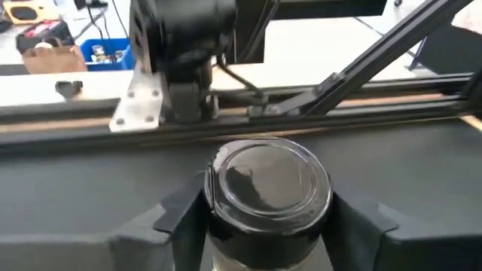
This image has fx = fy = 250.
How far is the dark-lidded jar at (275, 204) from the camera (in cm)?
8.0
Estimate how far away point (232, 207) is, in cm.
7.7
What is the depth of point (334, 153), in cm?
24.2
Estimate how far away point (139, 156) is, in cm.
24.1
